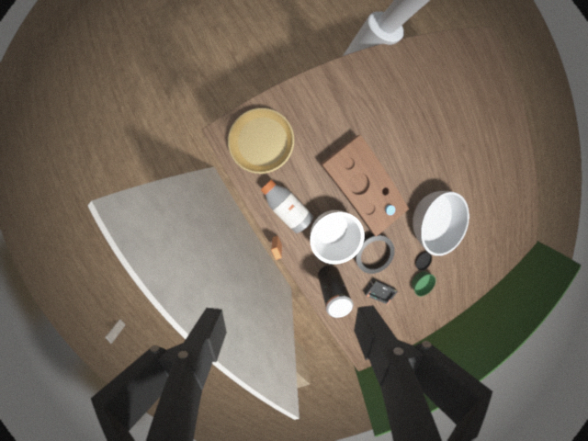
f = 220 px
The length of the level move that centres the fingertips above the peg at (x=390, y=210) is 22 centimeters.
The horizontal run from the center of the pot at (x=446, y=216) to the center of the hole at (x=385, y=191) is 18 centimeters.
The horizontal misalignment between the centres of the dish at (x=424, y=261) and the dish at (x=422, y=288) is 7 centimeters.
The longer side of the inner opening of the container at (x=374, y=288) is 7 centimeters.
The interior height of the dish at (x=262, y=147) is 3 centimeters.
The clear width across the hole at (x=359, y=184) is 4 centimeters.
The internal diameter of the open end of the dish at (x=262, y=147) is 12 centimeters.
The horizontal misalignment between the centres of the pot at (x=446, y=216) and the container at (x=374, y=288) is 24 centimeters.
